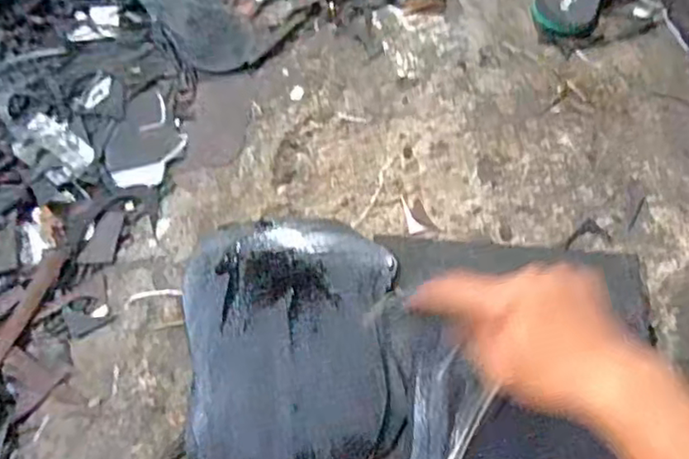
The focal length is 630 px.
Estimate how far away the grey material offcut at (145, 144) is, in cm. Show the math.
Edges: (171, 106), (114, 184)
Physical size ≈ 11.8 cm
Size in the image = √((171 - 114)² + (184 - 106)²) = 97 px
Depth = focal length · physical size / size in the image = 630 · 11.8 / 97 = 76.6 cm
